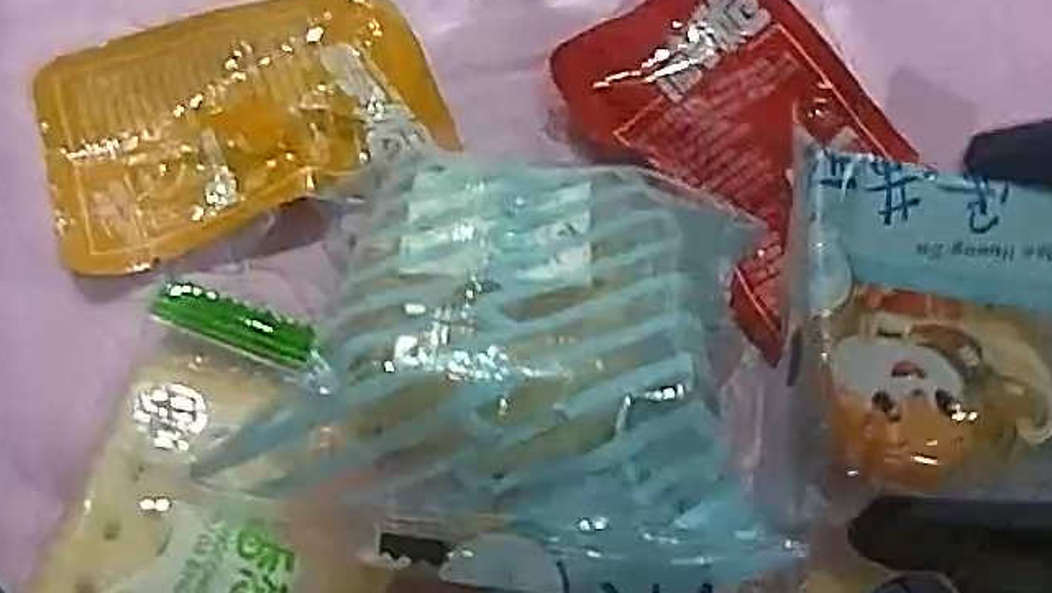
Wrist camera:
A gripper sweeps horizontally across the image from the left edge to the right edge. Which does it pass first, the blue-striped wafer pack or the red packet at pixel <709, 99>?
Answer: The blue-striped wafer pack
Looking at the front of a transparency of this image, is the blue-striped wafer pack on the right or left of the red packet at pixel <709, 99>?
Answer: Left
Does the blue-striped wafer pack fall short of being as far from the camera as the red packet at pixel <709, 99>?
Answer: Yes
